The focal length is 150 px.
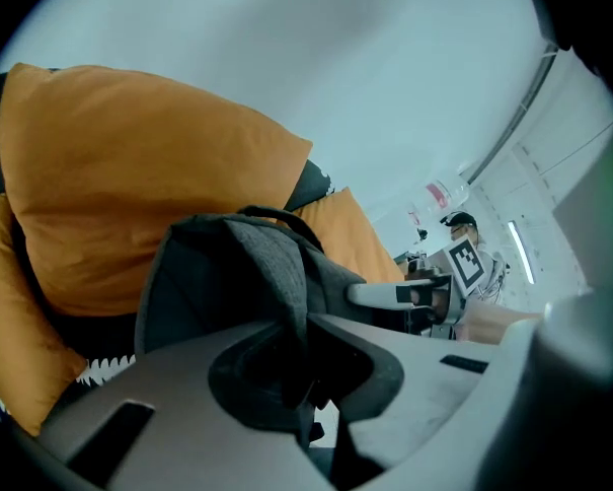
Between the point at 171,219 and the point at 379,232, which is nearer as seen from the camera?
the point at 171,219

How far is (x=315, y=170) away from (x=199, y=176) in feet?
1.284

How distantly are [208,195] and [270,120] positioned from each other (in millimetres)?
167

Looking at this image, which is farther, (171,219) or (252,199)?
(252,199)

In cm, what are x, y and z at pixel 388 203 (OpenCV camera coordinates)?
(61.4, -31.1, 105.0)

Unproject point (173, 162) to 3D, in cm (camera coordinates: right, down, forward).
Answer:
(-15.8, -9.8, 13.4)

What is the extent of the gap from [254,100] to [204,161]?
8.30 inches

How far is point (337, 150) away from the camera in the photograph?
47.8 cm

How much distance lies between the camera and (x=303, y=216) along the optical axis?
1.589ft

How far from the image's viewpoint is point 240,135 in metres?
0.181

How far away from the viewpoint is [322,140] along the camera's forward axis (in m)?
0.415

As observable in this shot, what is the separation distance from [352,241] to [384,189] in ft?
2.249

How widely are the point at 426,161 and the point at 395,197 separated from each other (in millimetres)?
328

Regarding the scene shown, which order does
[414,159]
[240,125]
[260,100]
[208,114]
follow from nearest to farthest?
[208,114] → [240,125] → [260,100] → [414,159]

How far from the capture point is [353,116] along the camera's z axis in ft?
1.190

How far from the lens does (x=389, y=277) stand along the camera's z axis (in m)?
0.452

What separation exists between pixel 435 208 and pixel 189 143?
1.236 m

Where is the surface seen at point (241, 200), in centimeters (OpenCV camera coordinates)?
(-10.9, -7.6, 24.1)

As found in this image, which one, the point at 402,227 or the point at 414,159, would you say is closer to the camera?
the point at 414,159

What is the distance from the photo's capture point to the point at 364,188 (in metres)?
0.811

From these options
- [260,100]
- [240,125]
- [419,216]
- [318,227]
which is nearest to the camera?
[240,125]

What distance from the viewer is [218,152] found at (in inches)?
6.67

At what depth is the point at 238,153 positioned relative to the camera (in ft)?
0.632
